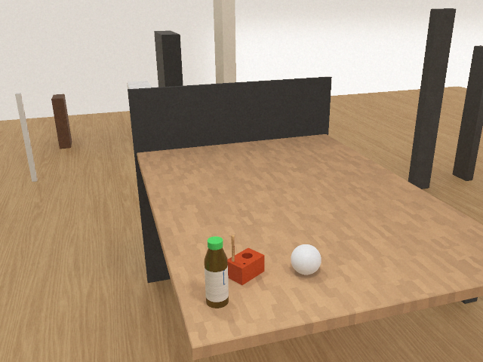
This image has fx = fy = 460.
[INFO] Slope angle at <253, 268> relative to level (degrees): 90
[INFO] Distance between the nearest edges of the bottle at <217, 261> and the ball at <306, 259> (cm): 16
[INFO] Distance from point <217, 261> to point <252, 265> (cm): 14
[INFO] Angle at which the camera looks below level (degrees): 22
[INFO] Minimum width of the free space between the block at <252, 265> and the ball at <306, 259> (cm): 6
